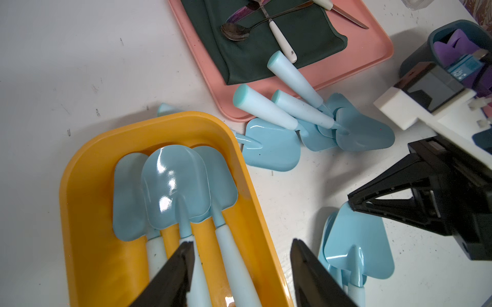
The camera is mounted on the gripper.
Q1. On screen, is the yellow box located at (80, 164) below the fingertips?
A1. No.

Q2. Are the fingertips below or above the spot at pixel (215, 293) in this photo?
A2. In the photo, the fingertips are above the spot at pixel (215, 293).

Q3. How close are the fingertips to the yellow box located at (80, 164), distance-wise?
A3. The gap is 16.9 centimetres.

